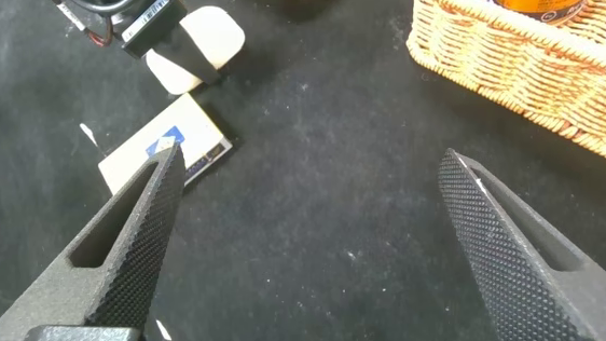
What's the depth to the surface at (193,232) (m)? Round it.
0.26 m
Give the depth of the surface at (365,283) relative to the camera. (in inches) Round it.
8 in
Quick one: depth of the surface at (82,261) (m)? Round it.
0.08 m
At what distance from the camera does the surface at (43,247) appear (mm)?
285 mm
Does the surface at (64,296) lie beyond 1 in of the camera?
yes
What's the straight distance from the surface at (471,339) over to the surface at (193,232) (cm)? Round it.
19 cm
